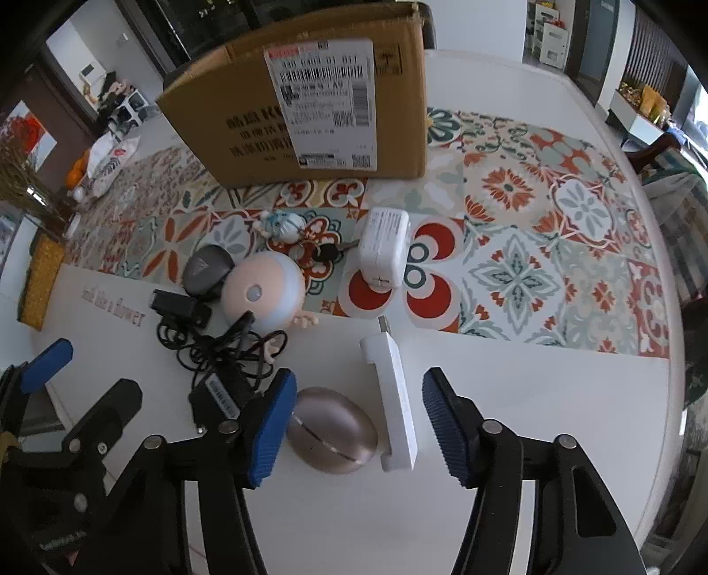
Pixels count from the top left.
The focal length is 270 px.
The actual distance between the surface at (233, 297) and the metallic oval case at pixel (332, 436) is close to 0.119 m.
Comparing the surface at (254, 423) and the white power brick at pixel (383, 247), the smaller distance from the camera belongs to the surface at (254, 423).
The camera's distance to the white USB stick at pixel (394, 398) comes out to 0.132 m.
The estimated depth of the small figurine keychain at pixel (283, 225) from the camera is 0.210 m.
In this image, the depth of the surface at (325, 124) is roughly 0.182 m.
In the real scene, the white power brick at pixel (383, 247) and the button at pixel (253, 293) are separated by 0.096 m, point to point.
